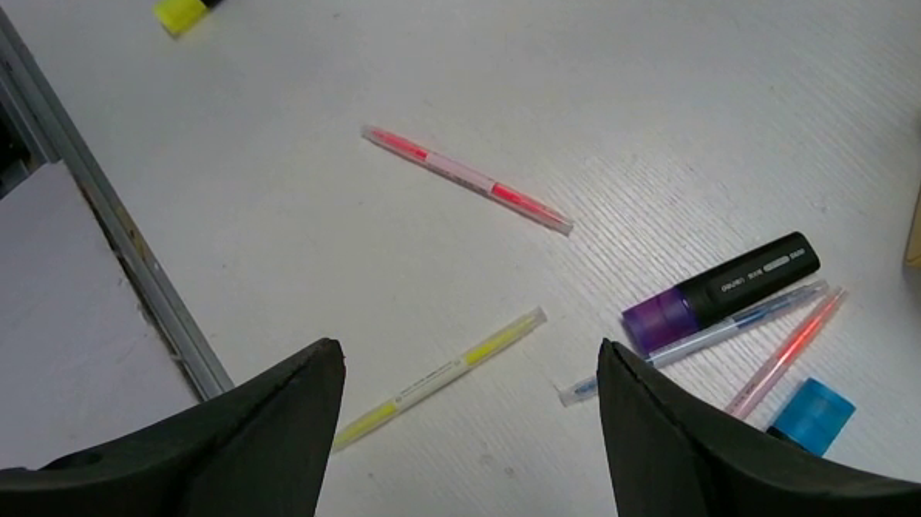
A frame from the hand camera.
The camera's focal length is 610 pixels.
Query: If the robot picked up the pink pen at 390,141, which horizontal direction would it need to carry it to reach the purple marker at 702,301?
Result: right
Query: Image-space vertical direction needed to move the purple marker at 702,301 onto the pink pen at 390,141: up or down?
Result: up
Query: Going from the thin blue pen at 784,303 to the yellow pen at 533,318, what are the camera-frame left/right, up/down and forward/back distances? Answer in mm.
Result: 132 to the left; 9 down; 28 forward
